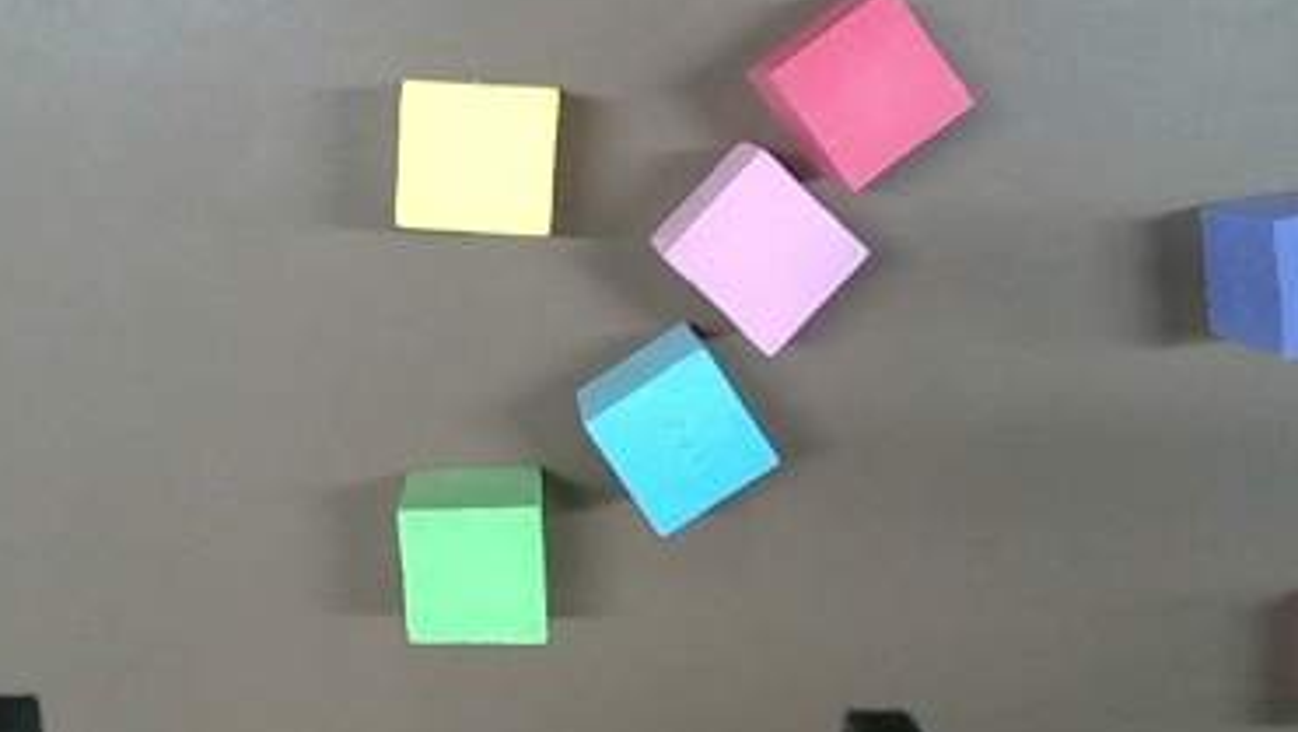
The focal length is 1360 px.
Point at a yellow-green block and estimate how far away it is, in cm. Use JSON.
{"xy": [474, 523], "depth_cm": 56.3}
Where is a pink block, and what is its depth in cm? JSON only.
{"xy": [764, 250], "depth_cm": 54.8}
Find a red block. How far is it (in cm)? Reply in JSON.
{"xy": [862, 85], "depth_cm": 54.0}
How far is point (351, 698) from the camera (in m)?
0.638
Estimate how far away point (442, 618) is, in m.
0.569
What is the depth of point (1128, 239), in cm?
61.0
